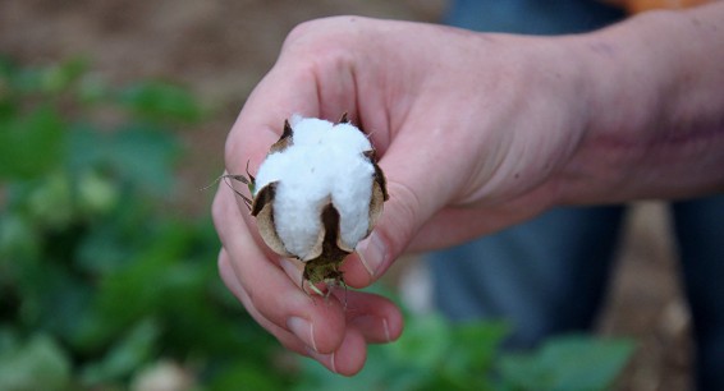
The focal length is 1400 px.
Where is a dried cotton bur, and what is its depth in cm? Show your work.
Position in the image: (317, 196)
Edges: (306, 290), (324, 120)
Span in pixels = √((324 − 306)² + (290 − 120)²) = 171 px
Real span ≈ 5.6 cm
Distance = focal length × real span / span in pixels = 1400 × 5.6 / 171 = 45.8 cm
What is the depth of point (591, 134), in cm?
60.1
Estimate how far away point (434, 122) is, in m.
0.54
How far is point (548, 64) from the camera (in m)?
0.57
